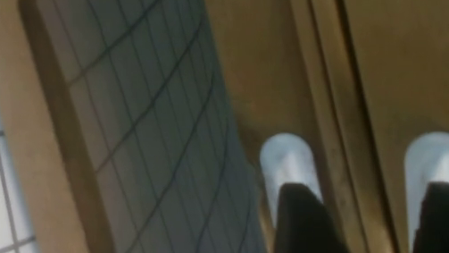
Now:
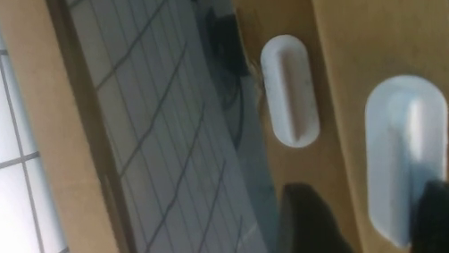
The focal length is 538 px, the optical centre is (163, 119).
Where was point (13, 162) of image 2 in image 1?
[5, 249]
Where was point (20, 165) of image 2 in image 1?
out of view
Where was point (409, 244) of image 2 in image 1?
on the gripper
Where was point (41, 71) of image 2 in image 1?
[34, 156]
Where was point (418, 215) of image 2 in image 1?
on the gripper
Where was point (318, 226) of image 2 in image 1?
on the gripper
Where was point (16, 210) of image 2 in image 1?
out of view
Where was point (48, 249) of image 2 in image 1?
out of view
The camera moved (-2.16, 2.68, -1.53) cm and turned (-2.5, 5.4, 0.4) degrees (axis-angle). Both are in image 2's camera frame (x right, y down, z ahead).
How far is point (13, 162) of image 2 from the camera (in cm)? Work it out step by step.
Same point in image 1: (5, 249)
Lens distortion: small
Corrected for the turn = (5, 249) rotated by (2.5, -5.4, -0.4) degrees = (-49, 230)
Parallax in y = 230 − 162 = 68 px
Pixels from centre = 230 − 119 = 111 px
Depth = (focal length × move down − pixels from centre × move ahead) ÷ parallax = (538 × 2.68 − 111 × (-1.53)) ÷ 68 = (1441.84 − (-169.83)) ÷ 68 = 1611.67 ÷ 68 = 23.7 cm
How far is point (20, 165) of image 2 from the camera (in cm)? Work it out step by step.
Same point in image 1: out of view, so can't triangulate
Depth ≈ 24.4 cm
